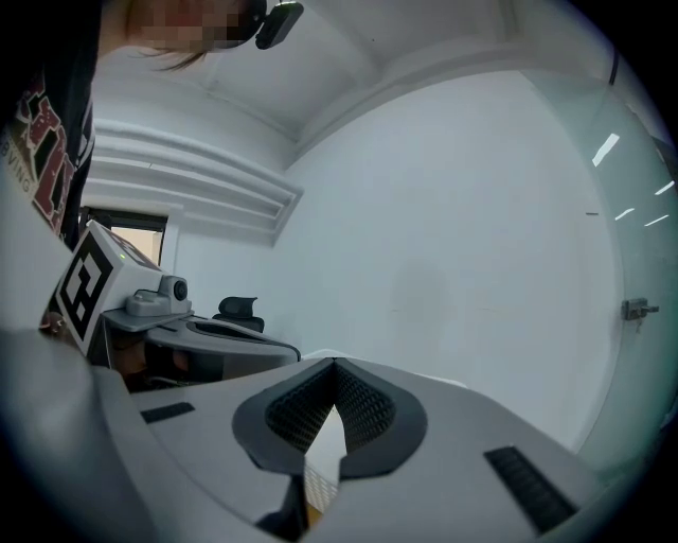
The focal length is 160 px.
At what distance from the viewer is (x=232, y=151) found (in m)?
1.229

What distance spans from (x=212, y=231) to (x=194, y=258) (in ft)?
0.949

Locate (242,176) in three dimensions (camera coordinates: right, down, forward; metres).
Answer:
(-0.801, -0.827, 1.103)

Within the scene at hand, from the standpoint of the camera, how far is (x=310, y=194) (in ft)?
4.253

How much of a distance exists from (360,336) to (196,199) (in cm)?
174.8

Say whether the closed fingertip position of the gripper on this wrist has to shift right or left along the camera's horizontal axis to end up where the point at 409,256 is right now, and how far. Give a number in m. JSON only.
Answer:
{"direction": "right", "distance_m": 0.372}

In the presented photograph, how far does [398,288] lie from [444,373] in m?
0.478

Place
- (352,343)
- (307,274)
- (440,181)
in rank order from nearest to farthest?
(440,181)
(352,343)
(307,274)

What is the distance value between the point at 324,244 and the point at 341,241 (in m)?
0.158

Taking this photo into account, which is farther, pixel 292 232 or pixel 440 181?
pixel 292 232

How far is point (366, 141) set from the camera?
95.8 cm

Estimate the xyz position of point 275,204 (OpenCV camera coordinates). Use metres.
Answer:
(-0.652, -0.751, 1.554)

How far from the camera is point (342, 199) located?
1066mm

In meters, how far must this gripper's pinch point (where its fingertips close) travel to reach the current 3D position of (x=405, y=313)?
0.758

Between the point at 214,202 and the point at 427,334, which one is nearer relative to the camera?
the point at 427,334

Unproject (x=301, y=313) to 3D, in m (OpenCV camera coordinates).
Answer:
(-0.297, 0.316, 1.281)

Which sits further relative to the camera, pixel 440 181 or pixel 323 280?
pixel 323 280

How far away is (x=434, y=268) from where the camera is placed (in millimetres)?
687

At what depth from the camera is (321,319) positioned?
1134 millimetres

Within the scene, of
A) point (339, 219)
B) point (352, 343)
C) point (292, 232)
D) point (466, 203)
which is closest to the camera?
point (466, 203)

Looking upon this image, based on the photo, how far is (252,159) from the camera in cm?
139.3

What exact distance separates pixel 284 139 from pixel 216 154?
126.3cm

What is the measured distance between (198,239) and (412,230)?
1641 millimetres

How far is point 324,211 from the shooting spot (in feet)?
3.854

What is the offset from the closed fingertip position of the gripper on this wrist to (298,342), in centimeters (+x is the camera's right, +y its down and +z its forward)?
(-33.0, 52.2, 119.0)

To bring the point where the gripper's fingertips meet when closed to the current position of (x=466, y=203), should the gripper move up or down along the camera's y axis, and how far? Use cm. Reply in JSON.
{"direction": "up", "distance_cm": 38.9}

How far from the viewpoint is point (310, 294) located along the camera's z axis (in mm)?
1217
